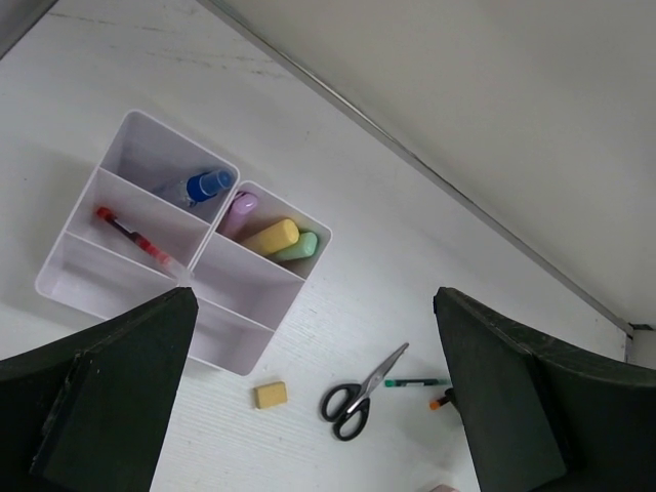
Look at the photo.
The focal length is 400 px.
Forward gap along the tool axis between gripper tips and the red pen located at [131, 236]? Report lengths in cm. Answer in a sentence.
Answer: The fingertips would draw even with the red pen located at [131, 236] after a forward move of 15.4 centimetres.
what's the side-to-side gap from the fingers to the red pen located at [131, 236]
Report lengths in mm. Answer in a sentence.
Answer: To line the gripper up with the red pen located at [131, 236], it needs to move 171 millimetres left.
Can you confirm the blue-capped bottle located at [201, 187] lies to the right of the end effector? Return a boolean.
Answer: False
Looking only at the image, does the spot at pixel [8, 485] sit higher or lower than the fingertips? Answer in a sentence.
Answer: In the image, the spot at pixel [8, 485] appears lower than the fingertips.
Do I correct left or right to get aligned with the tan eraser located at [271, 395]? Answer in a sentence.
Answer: With the gripper as reference, the tan eraser located at [271, 395] sits to the left.
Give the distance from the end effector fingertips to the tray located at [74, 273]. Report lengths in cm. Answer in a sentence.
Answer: The tray located at [74, 273] lies roughly 32.0 centimetres from the fingertips.
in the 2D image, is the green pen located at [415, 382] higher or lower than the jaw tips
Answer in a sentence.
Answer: In the 2D image, the green pen located at [415, 382] appears lower than the jaw tips.
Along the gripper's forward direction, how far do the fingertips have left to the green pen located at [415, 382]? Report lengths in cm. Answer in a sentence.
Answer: The remaining forward travel before the fingers are even with the green pen located at [415, 382] is 12.1 centimetres.
